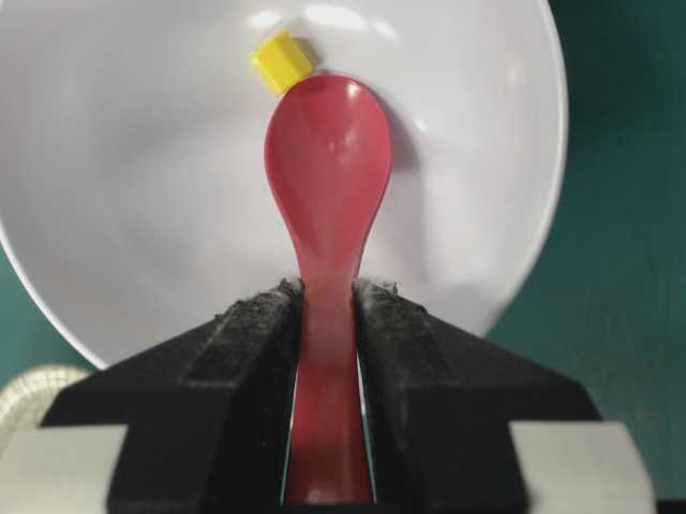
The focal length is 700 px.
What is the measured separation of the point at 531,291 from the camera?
24.3 cm

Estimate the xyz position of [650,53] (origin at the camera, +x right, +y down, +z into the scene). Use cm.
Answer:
(10.2, -7.0, 22.7)

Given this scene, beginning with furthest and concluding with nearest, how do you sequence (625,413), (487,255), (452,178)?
(625,413), (452,178), (487,255)

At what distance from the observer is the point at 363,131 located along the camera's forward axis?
20.2 cm

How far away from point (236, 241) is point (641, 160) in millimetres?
138

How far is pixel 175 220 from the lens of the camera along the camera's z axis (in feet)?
0.763

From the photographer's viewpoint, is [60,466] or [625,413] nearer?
[60,466]

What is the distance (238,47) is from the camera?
0.746 feet

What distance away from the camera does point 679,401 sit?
24.0 cm

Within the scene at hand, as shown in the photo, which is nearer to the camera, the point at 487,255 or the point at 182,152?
the point at 487,255

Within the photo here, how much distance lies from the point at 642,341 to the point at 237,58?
0.548 ft

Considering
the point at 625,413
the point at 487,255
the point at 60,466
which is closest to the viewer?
the point at 60,466

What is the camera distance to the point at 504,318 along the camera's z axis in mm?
246

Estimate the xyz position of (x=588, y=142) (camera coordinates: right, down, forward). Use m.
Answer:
(0.084, -0.042, 0.234)

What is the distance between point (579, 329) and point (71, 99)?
182 millimetres

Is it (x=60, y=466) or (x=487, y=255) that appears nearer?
(x=60, y=466)

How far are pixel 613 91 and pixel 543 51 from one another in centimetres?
7.3

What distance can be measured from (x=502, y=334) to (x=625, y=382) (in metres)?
0.045

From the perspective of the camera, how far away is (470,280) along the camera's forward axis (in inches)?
7.60

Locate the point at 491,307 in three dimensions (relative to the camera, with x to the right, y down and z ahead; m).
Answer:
(0.039, 0.011, 0.180)

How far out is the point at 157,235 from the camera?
0.749 feet

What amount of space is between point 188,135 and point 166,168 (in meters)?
0.013

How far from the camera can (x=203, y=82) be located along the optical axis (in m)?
0.229
